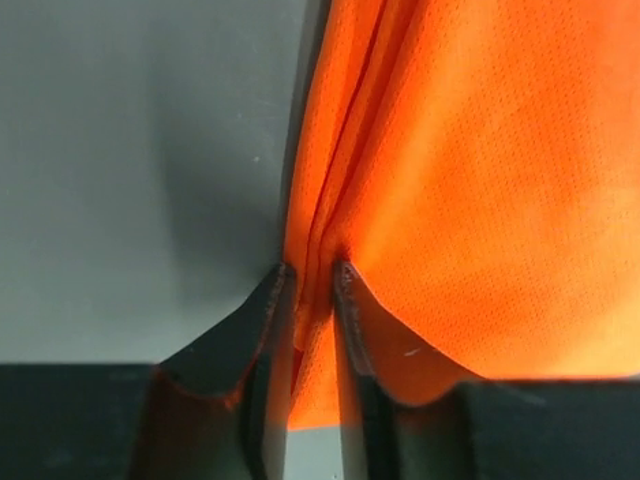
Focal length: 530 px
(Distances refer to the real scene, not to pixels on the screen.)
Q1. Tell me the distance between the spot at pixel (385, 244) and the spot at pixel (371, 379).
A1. 7.1 cm

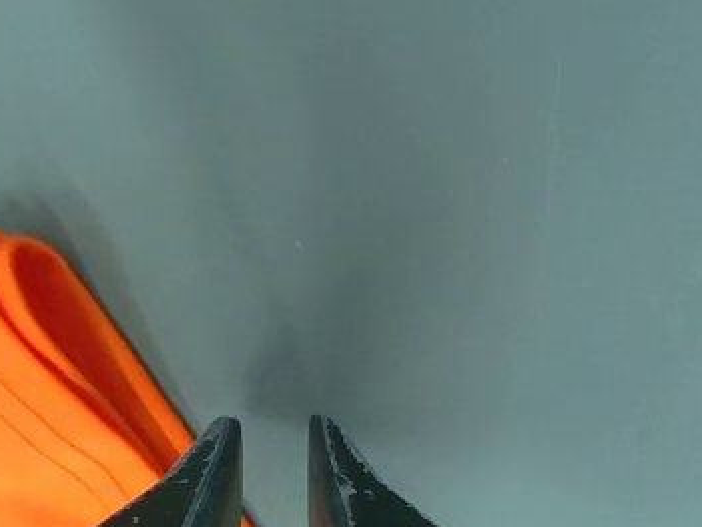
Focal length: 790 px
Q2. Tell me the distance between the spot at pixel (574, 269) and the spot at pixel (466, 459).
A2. 4.2 cm

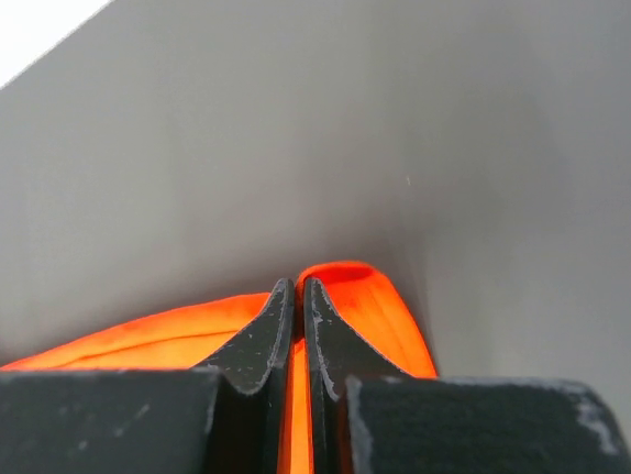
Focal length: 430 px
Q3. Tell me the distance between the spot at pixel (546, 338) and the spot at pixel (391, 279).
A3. 6.5 cm

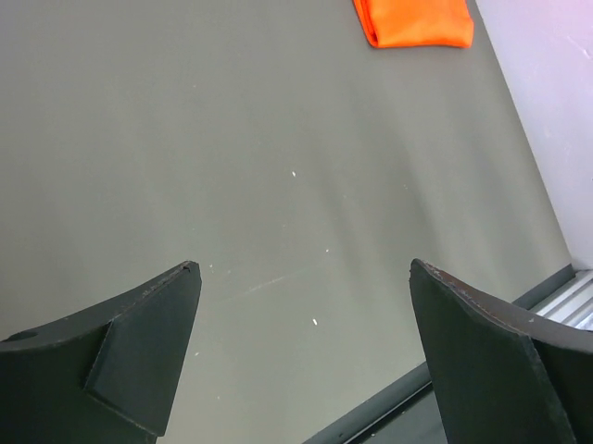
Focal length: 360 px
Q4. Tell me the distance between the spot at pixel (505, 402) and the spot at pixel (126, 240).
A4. 36.7 cm

